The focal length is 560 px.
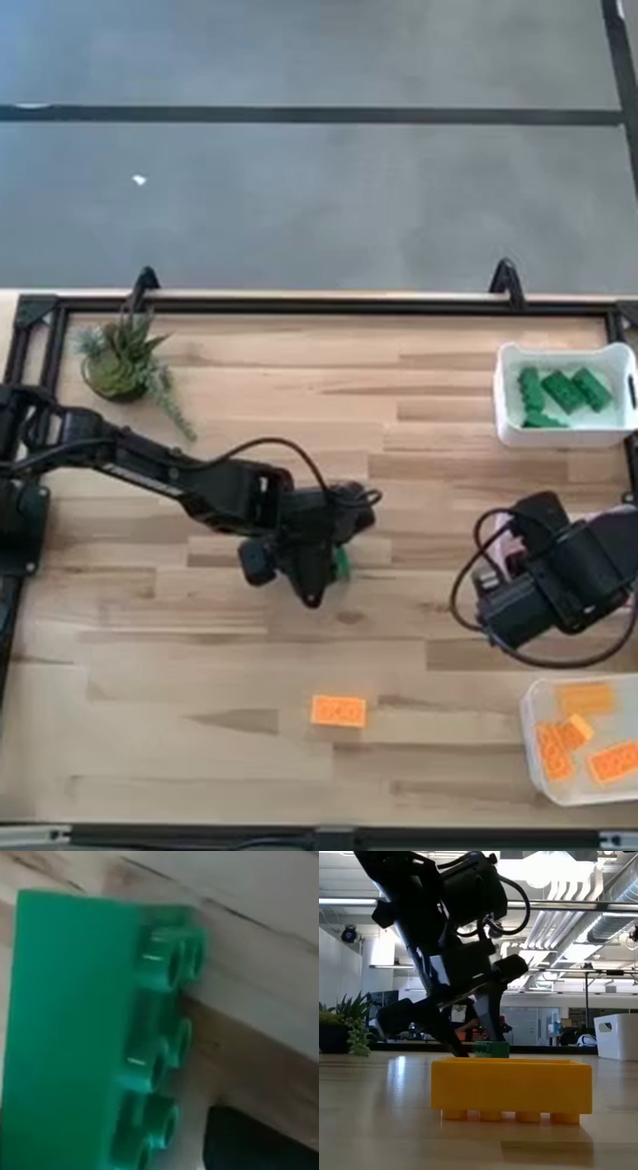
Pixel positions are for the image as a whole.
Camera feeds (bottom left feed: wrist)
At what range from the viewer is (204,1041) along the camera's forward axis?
9.8 centimetres

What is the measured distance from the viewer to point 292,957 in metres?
0.09

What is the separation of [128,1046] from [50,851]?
0.04m

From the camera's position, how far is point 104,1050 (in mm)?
78

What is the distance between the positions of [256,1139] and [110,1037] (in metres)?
0.03

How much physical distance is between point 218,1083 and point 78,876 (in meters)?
0.04

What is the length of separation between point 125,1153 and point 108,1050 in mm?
17

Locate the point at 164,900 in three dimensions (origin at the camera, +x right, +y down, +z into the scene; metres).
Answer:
(0.000, -0.018, 0.096)

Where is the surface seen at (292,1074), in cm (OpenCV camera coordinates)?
(2.1, 1.0, 9.5)

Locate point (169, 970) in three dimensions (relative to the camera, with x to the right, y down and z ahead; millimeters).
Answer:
(1, -5, 78)

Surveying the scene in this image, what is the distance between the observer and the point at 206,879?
0.307 feet

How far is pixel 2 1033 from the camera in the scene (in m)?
0.11

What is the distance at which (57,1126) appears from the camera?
0.08 meters

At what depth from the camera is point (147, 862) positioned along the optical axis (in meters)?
0.10

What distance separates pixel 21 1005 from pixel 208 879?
3.7 centimetres

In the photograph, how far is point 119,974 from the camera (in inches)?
2.95

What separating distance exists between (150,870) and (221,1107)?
4.3cm

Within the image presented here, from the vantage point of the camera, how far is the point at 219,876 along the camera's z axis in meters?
0.09
